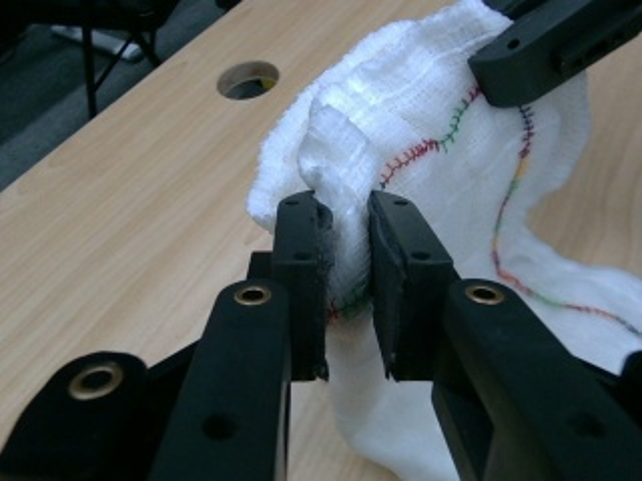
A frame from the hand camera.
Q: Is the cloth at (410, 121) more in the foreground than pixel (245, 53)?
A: yes
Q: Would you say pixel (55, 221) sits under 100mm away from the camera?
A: no
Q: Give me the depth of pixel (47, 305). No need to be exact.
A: about 24cm
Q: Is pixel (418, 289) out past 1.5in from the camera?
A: yes
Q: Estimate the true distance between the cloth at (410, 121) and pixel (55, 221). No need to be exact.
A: about 25cm
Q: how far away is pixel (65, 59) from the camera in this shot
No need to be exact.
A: about 169cm
